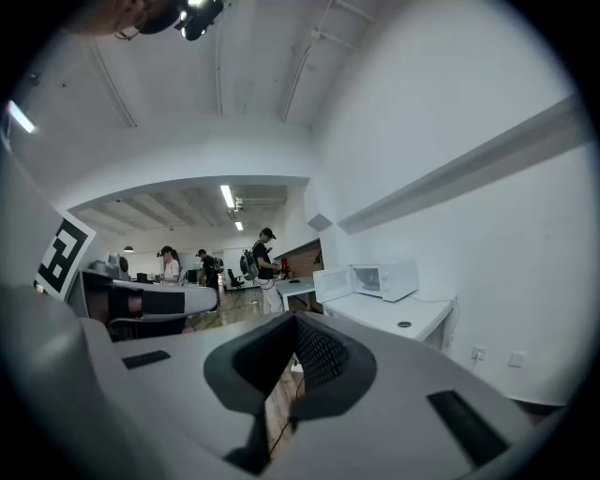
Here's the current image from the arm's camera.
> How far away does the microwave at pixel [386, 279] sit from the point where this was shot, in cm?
About 80.0 cm.
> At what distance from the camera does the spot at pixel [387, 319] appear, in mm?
The depth is 589 mm.
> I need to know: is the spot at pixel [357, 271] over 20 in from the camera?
yes
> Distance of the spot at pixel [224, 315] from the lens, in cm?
298.8 cm, roughly.
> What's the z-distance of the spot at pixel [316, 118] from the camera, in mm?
The spot at pixel [316, 118] sits about 1685 mm away.
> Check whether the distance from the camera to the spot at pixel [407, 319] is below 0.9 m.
yes
